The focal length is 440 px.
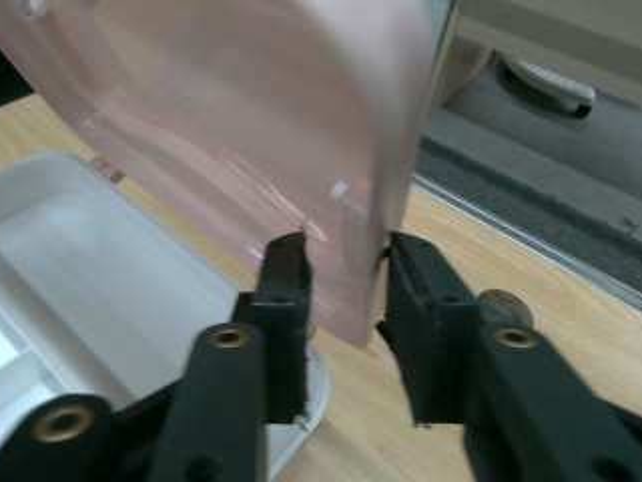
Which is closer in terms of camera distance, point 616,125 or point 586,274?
point 586,274

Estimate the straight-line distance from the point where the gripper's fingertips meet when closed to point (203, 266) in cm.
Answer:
13.9

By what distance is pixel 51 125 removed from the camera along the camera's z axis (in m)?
0.459

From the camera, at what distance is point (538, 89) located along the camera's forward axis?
179.4 cm

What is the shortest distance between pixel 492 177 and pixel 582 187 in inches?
11.47

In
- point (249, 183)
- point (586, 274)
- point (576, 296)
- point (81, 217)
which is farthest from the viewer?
point (586, 274)

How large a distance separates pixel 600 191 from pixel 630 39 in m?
0.485

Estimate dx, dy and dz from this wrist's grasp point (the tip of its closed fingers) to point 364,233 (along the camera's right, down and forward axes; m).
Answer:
(0.005, -0.008, -0.003)

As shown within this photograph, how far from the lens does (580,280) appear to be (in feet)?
1.302

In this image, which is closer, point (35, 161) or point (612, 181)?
point (35, 161)

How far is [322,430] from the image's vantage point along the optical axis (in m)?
0.288

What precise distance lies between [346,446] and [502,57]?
207.3 cm

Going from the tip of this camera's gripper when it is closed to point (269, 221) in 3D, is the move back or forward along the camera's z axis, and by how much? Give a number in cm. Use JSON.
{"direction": "forward", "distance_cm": 8.0}

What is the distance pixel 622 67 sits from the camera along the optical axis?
114.2 cm

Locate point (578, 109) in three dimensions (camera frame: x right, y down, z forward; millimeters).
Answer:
(1008, -515, 1721)

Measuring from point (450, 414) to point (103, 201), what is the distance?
0.237m

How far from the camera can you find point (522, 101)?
173.2 centimetres

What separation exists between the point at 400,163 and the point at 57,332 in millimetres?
199

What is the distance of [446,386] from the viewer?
8.0cm

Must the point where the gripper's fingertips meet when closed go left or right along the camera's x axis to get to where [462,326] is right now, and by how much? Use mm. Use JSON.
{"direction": "right", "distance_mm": 19}

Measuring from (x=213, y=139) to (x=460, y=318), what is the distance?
0.152 metres

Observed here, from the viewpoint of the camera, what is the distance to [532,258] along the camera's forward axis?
409 mm

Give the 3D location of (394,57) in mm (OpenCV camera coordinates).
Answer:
(12, -29, 70)

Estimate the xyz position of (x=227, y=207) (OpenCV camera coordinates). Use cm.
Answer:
(-4.3, -1.5, 20.2)

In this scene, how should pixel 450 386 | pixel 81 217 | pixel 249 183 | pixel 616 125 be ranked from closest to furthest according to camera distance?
pixel 450 386 → pixel 249 183 → pixel 81 217 → pixel 616 125

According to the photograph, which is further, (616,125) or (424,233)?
(616,125)

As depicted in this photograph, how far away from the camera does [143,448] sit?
0.204ft
